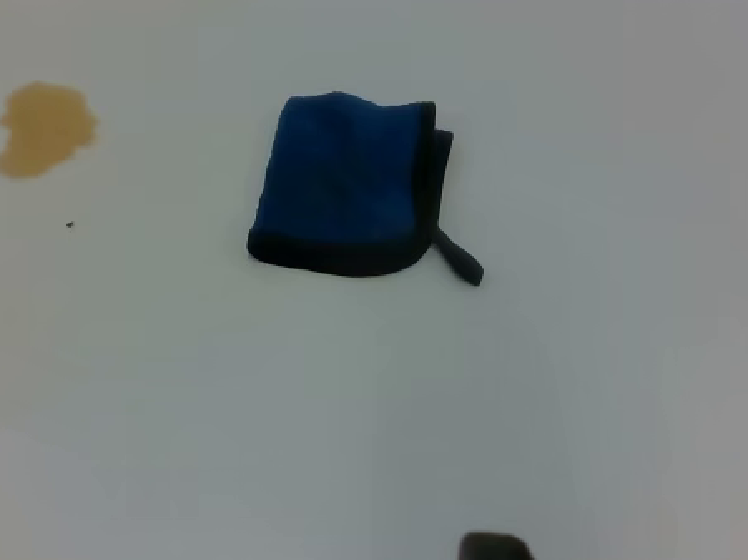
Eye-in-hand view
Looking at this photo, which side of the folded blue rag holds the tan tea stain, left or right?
left

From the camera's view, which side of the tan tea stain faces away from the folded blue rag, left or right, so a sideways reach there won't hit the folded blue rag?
left

